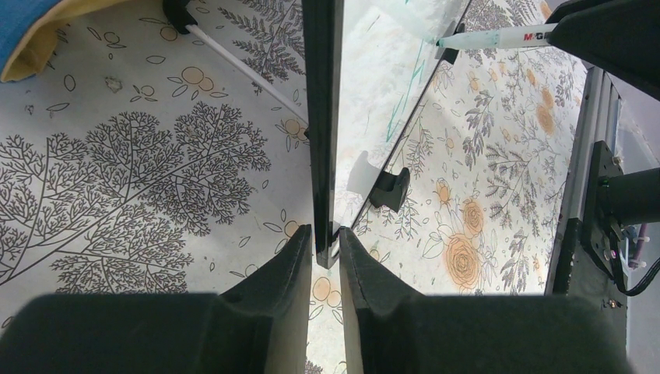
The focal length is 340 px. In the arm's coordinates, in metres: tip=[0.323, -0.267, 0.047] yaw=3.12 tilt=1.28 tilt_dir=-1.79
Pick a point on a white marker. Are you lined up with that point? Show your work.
White marker: pixel (525, 37)
Going straight down, the gripper lands at: (288, 246)
Offset right in the picture ≈ 0.071 m
Offset up in the picture ≈ 0.092 m
Picture right, in the arm's axes = (cos(yaw), sin(yaw)) = (cos(3.12), sin(3.12)) = (-1.000, 0.022)
Picture up, in the arm's axes = (-sin(yaw), cos(yaw)) = (-0.022, -1.000)
Move = offset right * picture right + offset up * picture up = 0.071 * (-1.000, 0.022) + 0.092 * (-0.022, -1.000) = (-0.073, -0.090) m
Target = tip + move = (0.323, -0.267) + (-0.073, -0.090) = (0.250, -0.357) m
Distance to move = sqrt((-0.073)^2 + (-0.090)^2) = 0.116 m
Lined up (within 0.02 m)? 0.116 >= 0.02, so no
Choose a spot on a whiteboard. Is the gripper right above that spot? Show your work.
Whiteboard: pixel (370, 95)
Going straight down, the gripper lands at: (288, 246)
Offset right in the picture ≈ -0.016 m (as if seen from straight overhead; perspective puts the point's pixel right of the landing spot)
Offset up in the picture ≈ 0.034 m
Picture right, in the arm's axes = (cos(yaw), sin(yaw)) = (cos(3.12), sin(3.12)) = (-1.000, 0.022)
Picture up, in the arm's axes = (-sin(yaw), cos(yaw)) = (-0.022, -1.000)
Move = offset right * picture right + offset up * picture up = -0.016 * (-1.000, 0.022) + 0.034 * (-0.022, -1.000) = (0.015, -0.034) m
Target = tip + move = (0.323, -0.267) + (0.015, -0.034) = (0.338, -0.301) m
Distance to move = sqrt(0.015^2 + (-0.034)^2) = 0.037 m
Lined up (within 0.02 m)? 0.037 >= 0.02, so no
